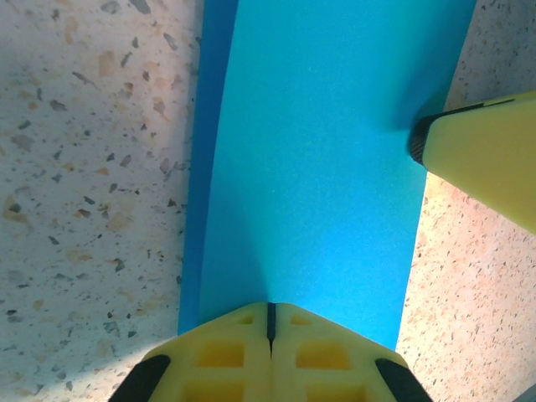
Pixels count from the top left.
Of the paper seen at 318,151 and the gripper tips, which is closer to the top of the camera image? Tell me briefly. The paper seen at 318,151 is closer to the top edge than the gripper tips.
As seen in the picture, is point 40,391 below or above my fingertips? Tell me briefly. Point 40,391 appears below the fingertips in the picture.
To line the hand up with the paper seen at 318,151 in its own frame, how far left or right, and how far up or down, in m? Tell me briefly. You'd move 0.013 m to the right and 0.042 m up.
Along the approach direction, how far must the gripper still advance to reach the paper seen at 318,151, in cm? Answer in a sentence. Depth-wise, along the approach, the paper seen at 318,151 lies in front of the fingers by 2.5 cm.
